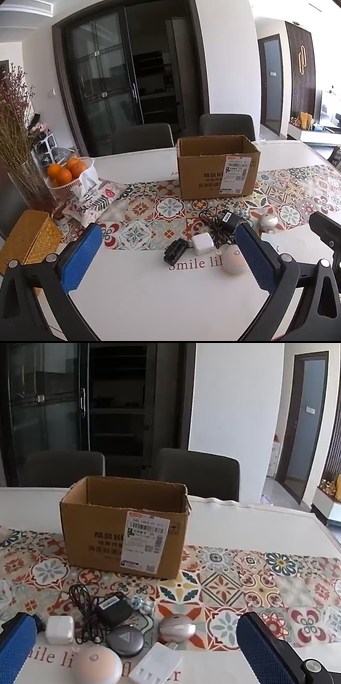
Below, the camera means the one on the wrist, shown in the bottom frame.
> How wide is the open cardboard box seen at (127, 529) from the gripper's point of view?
Around 22.8 cm.
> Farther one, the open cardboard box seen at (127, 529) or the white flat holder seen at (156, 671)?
The open cardboard box.
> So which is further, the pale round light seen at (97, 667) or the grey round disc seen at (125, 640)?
The grey round disc.
